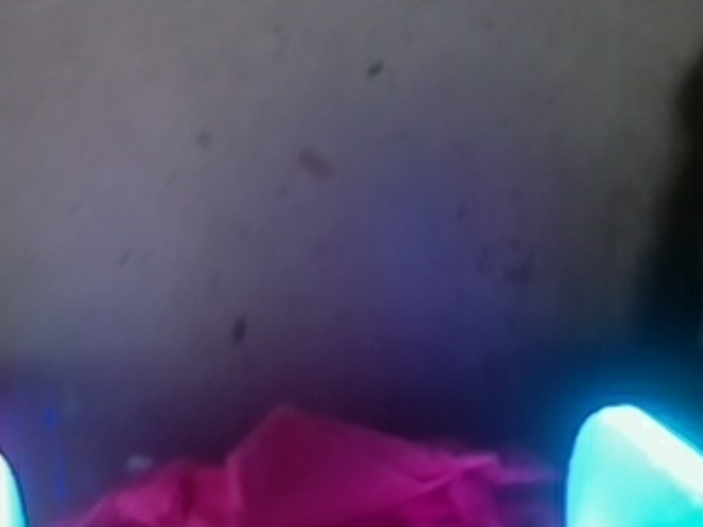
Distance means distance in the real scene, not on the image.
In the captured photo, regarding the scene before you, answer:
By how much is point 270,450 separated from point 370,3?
0.044m

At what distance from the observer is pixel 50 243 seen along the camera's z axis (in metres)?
0.064

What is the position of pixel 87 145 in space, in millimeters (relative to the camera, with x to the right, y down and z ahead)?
(-23, -10, 62)

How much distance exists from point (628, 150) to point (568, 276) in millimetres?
14

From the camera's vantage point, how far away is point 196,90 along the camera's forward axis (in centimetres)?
6.3

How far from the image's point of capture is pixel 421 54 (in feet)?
0.216

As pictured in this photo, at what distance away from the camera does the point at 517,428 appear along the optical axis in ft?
0.268

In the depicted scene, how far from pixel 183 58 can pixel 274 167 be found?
0.042 ft

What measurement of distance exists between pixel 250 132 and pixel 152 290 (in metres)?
0.017

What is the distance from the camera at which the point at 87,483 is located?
7.2 cm

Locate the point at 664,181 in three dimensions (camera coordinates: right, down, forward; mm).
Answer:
(30, -8, 74)

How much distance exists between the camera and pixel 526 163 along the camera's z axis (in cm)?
7.1

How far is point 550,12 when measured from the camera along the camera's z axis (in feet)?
0.217

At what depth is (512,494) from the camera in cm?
8.3

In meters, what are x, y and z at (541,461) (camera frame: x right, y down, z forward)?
(0.020, 0.021, 0.083)

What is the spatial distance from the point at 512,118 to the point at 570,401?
1.22 inches

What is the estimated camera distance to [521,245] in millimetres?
75
